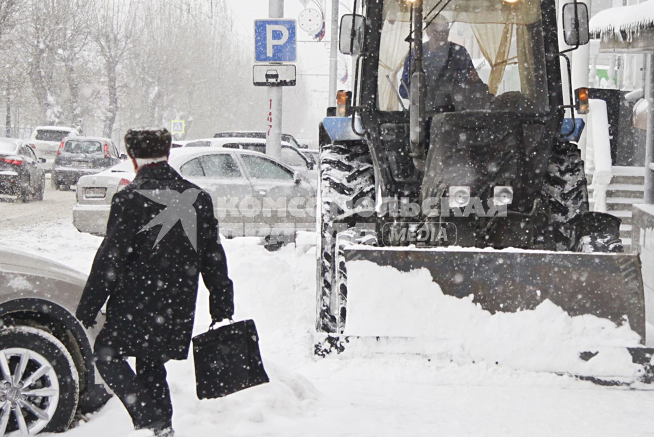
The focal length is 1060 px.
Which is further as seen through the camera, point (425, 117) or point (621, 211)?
point (621, 211)

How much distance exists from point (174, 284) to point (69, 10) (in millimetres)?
48943

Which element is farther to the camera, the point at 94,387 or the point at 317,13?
the point at 317,13

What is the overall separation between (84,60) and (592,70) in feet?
116

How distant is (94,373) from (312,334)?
109 inches

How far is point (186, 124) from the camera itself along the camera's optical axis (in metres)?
76.6

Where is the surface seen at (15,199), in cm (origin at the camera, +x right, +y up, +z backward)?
(-757, 47, -2561)

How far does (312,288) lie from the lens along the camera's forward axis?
10.2 m

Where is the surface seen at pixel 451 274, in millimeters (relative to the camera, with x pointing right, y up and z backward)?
(845, -380, -7150)

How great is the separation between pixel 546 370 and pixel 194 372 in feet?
8.15

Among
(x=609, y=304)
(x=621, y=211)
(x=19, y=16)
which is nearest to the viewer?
(x=609, y=304)

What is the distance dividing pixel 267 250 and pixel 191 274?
8.93 m

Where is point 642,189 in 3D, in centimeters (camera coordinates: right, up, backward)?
(439, 41, -1471)

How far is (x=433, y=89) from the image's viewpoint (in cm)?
812

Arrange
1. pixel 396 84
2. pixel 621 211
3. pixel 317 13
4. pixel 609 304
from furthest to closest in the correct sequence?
pixel 317 13 → pixel 621 211 → pixel 396 84 → pixel 609 304

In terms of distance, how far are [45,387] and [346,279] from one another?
2422 mm

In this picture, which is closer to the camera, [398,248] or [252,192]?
[398,248]

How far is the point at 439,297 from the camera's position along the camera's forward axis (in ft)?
23.4

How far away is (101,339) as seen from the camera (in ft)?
16.3

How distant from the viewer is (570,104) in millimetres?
8080

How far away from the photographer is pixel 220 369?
5.34m

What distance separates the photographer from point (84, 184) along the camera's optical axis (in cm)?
1529

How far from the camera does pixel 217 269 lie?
204 inches
